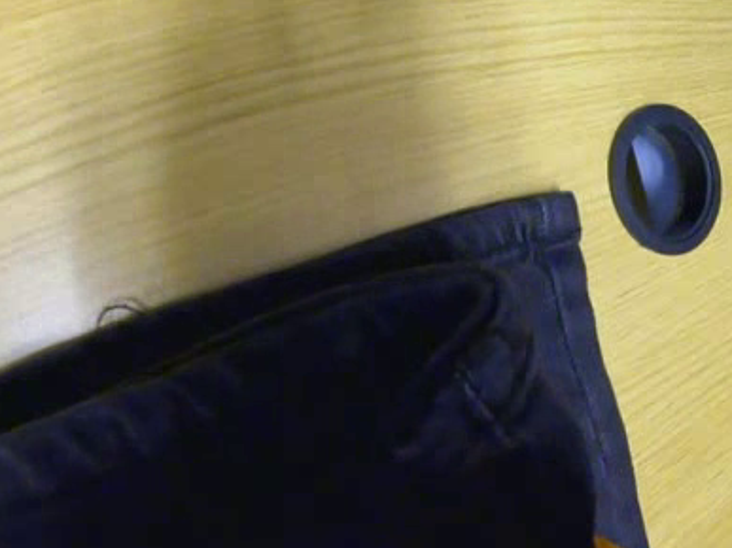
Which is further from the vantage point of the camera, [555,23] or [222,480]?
[555,23]

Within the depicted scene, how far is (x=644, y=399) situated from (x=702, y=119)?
0.448 ft

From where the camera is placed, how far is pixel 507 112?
0.19 meters

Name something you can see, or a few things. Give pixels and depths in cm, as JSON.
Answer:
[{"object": "wooden table", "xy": [131, 50], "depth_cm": 14.9}, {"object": "dark jeans", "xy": [267, 448], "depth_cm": 15.0}]

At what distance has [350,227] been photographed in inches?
6.66

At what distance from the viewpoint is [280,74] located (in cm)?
16.2

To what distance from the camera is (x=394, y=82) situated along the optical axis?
0.570ft

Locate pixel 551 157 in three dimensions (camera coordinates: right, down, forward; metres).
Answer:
(0.060, -0.045, 0.192)

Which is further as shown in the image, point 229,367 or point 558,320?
point 558,320

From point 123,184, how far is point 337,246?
0.205 feet

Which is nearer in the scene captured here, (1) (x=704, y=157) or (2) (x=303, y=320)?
(2) (x=303, y=320)

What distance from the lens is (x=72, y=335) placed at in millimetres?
143

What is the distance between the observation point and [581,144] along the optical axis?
0.645 feet

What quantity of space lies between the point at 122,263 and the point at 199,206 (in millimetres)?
26

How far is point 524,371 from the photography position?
6.78 inches

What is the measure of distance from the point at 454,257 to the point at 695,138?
12.7 centimetres

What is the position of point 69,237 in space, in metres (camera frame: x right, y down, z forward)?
(-0.079, -0.011, 0.144)

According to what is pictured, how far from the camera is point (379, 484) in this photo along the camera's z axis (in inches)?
6.20
